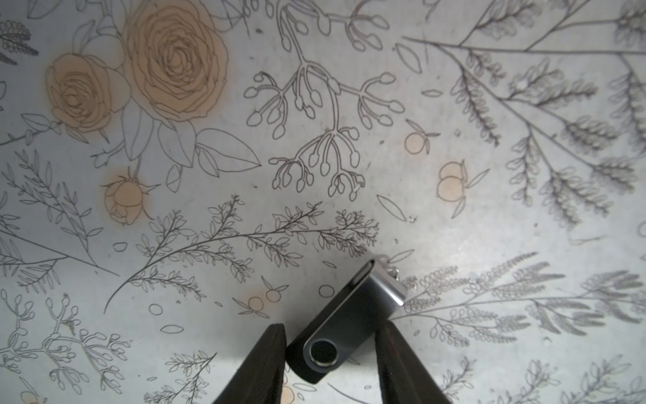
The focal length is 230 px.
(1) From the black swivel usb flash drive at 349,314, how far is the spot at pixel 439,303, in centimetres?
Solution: roughly 3.6 centimetres
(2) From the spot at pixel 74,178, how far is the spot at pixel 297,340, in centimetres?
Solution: roughly 11.0 centimetres
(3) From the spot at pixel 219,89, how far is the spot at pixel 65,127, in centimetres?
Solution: roughly 6.5 centimetres
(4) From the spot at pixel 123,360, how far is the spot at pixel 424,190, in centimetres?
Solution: roughly 15.6 centimetres
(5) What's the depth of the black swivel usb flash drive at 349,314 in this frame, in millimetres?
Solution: roughly 85 millimetres
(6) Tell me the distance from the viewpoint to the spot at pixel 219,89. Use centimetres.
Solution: roughly 8.1 centimetres
